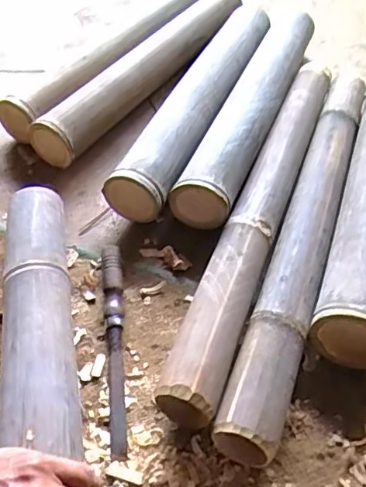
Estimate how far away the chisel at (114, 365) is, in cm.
57.5
